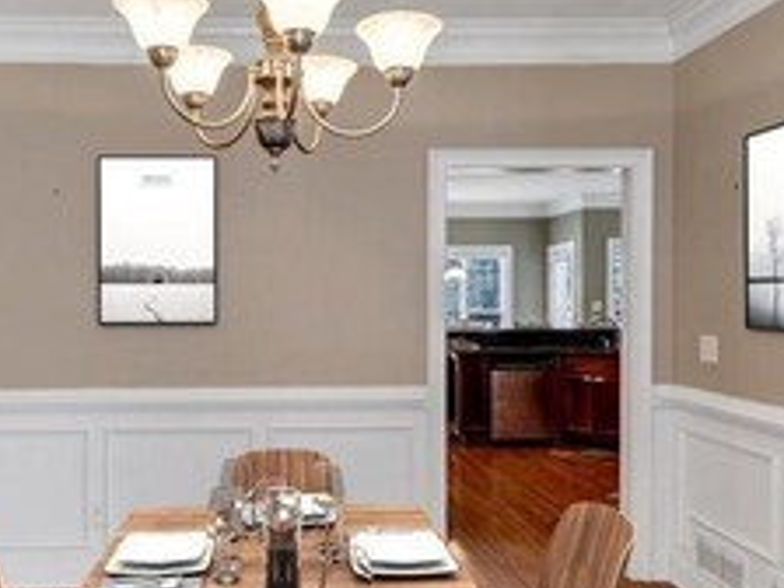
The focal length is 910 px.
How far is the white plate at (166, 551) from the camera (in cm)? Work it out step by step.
Edges: (110, 553), (213, 549)
Real size ≈ 26.4 cm
Size in pixels = sqrt((213 - 110)^2 + (553 - 549)^2) = 103 px
Depth = focal length * real size / size in pixels = 910 * 26.4 / 103 = 233.2 cm
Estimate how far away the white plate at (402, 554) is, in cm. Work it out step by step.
Edges: (347, 555), (454, 555)
Real size ≈ 26.8 cm
Size in pixels = 454 - 347 = 107 px
Depth = focal length * real size / size in pixels = 910 * 26.8 / 107 = 227.9 cm
